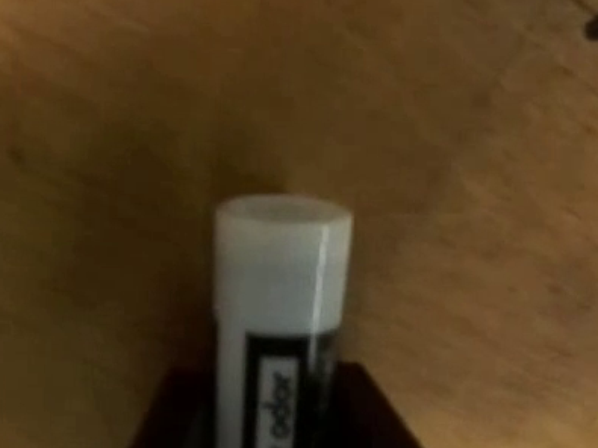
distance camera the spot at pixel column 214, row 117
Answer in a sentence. Relative to the camera, the spot at pixel column 214, row 117 sits at a depth of 6.1 in.
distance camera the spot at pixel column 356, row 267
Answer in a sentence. Relative to the camera, the spot at pixel column 356, row 267 sits at a depth of 6.6 in.
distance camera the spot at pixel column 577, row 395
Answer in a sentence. Relative to the camera, the spot at pixel column 577, row 395 sits at a depth of 7.4 in.
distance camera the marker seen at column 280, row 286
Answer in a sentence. Relative to the camera, the marker seen at column 280, row 286 sits at a depth of 5.8 in.
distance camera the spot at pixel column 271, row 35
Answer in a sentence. Relative to the camera, the spot at pixel column 271, row 35 sits at a depth of 6.1 in.
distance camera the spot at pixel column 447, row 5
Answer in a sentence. Relative to the camera, the spot at pixel column 447, row 5 sits at a depth of 6.4 in.
